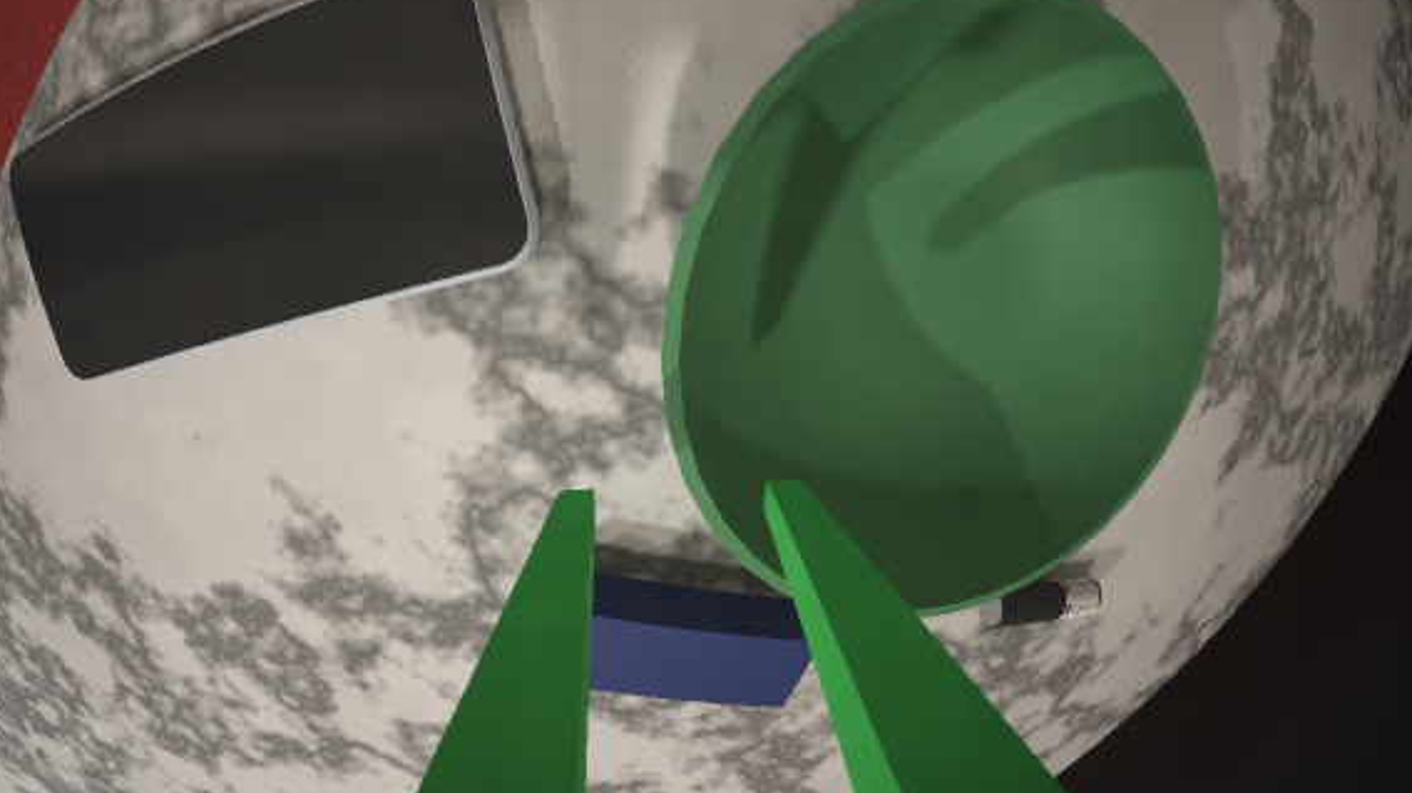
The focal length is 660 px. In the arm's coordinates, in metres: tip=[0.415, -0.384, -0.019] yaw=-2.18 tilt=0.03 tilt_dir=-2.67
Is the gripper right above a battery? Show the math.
Battery: pixel (1042, 602)
Spot straight below the gripper: (658, 399)
Offset right in the picture ≈ 0.130 m
Offset up in the picture ≈ -0.081 m
Picture right, in the arm's axes = (cos(yaw), sin(yaw)) = (cos(-2.18), sin(-2.18)) = (-0.572, -0.820)
Picture up, in the arm's axes = (-sin(yaw), cos(yaw)) = (0.820, -0.572)
Move = offset right × picture right + offset up × picture up = 0.130 × (-0.572, -0.820) + (-0.081) × (0.820, -0.572) = (-0.141, -0.060) m
New position = tip + move = (0.415, -0.384) + (-0.141, -0.060) = (0.274, -0.444) m
Distance to move = √((-0.141)² + (-0.060)²) = 0.153 m
Lined up (within 0.02 m)? 0.153 ≥ 0.02, so no
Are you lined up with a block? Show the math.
Block: pixel (694, 642)
Spot straight below the gripper: (658, 399)
Offset right in the picture ≈ 0.008 m
Offset up in the picture ≈ -0.065 m
Picture right, in the arm's axes = (cos(yaw), sin(yaw)) = (cos(-2.18), sin(-2.18)) = (-0.572, -0.820)
Picture up, in the arm's axes = (-sin(yaw), cos(yaw)) = (0.820, -0.572)
Move = offset right × picture right + offset up × picture up = 0.008 × (-0.572, -0.820) + (-0.065) × (0.820, -0.572) = (-0.058, 0.031) m
New position = tip + move = (0.415, -0.384) + (-0.058, 0.031) = (0.357, -0.353) m
Distance to move = √((-0.058)² + 0.031²) = 0.066 m
Lined up (within 0.02 m)? 0.066 ≥ 0.02, so no
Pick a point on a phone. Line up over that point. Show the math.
Phone: pixel (282, 175)
Spot straight below the gripper: (658, 399)
Offset right in the picture ≈ -0.083 m
Offset up in the picture ≈ 0.060 m
Picture right, in the arm's axes = (cos(yaw), sin(yaw)) = (cos(-2.18), sin(-2.18)) = (-0.572, -0.820)
Picture up, in the arm's axes = (-sin(yaw), cos(yaw)) = (0.820, -0.572)
Move = offset right × picture right + offset up × picture up = -0.083 × (-0.572, -0.820) + 0.060 × (0.820, -0.572) = (0.097, 0.034) m
New position = tip + move = (0.415, -0.384) + (0.097, 0.034) = (0.512, -0.350) m
Distance to move = √(0.097² + 0.034²) = 0.103 m
Lined up before moving (within 0.02 m)? 0.103 ≥ 0.02, so no
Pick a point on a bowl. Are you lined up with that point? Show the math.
Bowl: pixel (945, 287)
Spot straight below the gripper: (658, 399)
Offset right in the picture ≈ 0.072 m
Offset up in the picture ≈ 0.027 m
Picture right, in the arm's axes = (cos(yaw), sin(yaw)) = (cos(-2.18), sin(-2.18)) = (-0.572, -0.820)
Picture up, in the arm's axes = (-sin(yaw), cos(yaw)) = (0.820, -0.572)
Move = offset right × picture right + offset up × picture up = 0.072 × (-0.572, -0.820) + 0.027 × (0.820, -0.572) = (-0.019, -0.074) m
New position = tip + move = (0.415, -0.384) + (-0.019, -0.074) = (0.396, -0.458) m
Distance to move = √((-0.019)² + (-0.074)²) = 0.076 m
Lined up (within 0.02 m)? 0.076 ≥ 0.02, so no
